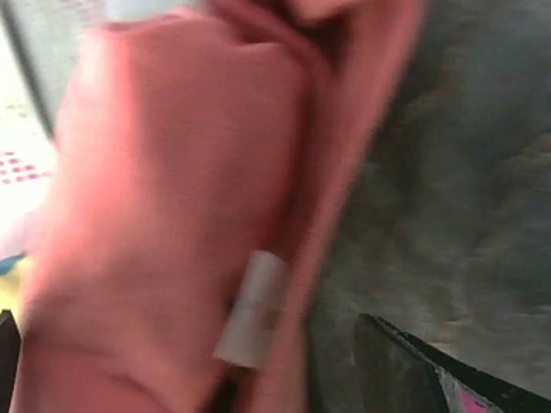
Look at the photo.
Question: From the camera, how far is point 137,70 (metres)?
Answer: Roughly 0.116 m.

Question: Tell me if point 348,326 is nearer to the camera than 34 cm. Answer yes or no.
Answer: yes

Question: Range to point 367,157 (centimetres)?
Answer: 17.4 cm.

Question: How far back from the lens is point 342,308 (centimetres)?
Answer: It's about 20.7 cm away.

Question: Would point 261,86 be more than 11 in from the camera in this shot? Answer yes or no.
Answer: no

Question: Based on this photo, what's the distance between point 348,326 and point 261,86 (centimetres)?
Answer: About 11.0 cm apart.

